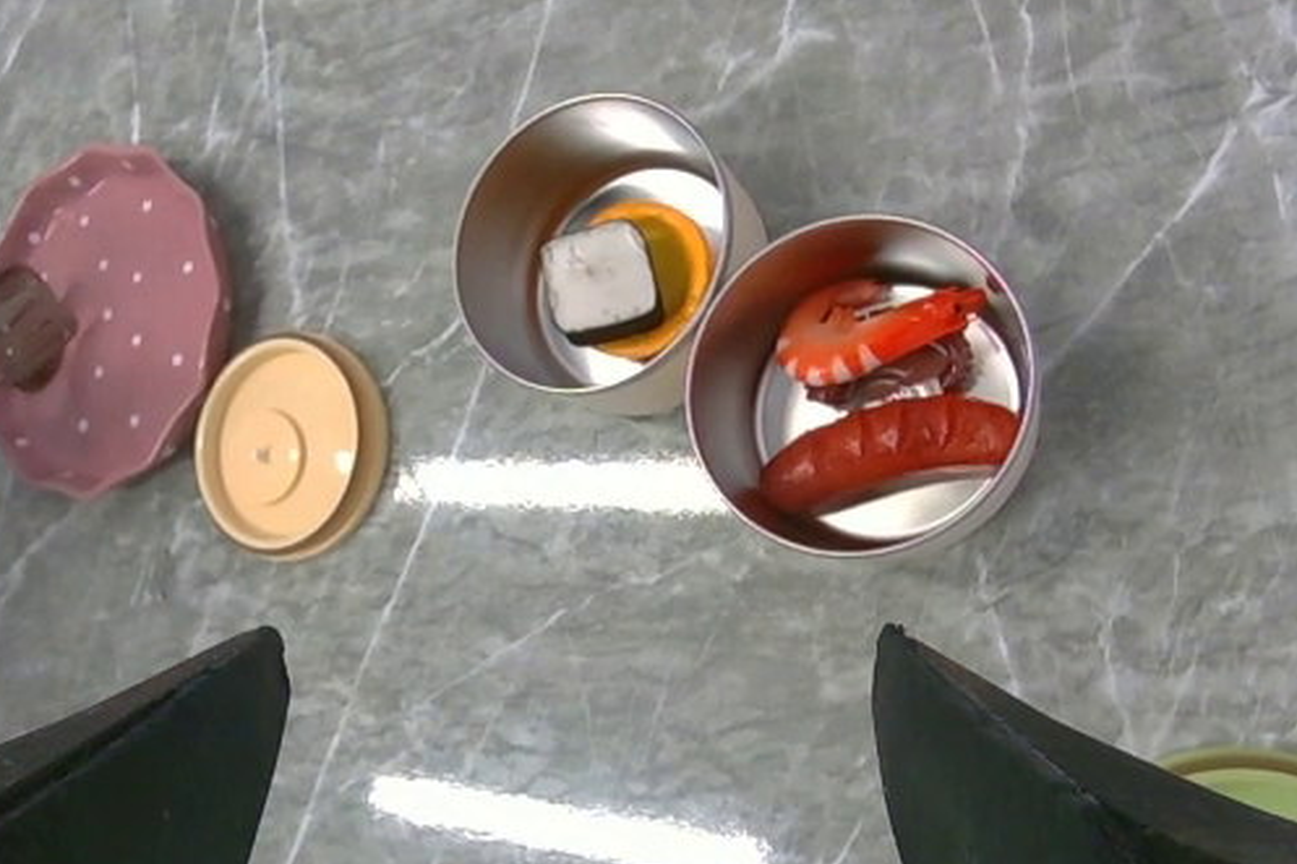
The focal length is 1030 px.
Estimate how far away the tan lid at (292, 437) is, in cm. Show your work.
Actual size ≈ 11.0 cm
Opposite edges: (292, 335), (292, 557)
Apparent size = 557 - 335 = 222 px
Depth = focal length × actual size / apparent size = 1030 × 11.0 / 222 = 51.0 cm
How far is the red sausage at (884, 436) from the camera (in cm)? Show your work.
Actual size ≈ 2.5 cm
Opposite edges: (876, 408), (895, 476)
Apparent size = √((895 - 876)² + (476 - 408)²) = 71 px
Depth = focal length × actual size / apparent size = 1030 × 2.5 / 71 = 36.3 cm
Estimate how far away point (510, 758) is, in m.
0.458
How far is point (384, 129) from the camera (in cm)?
51.0
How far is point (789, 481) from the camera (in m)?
0.380
